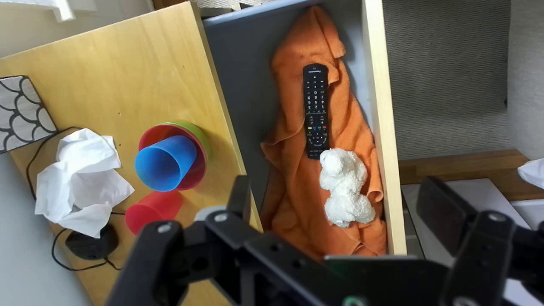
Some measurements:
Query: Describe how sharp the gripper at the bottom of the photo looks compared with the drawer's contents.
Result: Blurrier than the drawer's contents
Query: Which would the camera see as farther away: the white plush toy at <345, 186> or the orange cloth at <293, 186>? Reply in plain English.
Result: I'd go with the orange cloth.
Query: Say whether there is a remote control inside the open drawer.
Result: Yes, there is a remote control in the drawer.
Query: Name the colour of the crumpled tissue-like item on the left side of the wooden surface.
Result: White
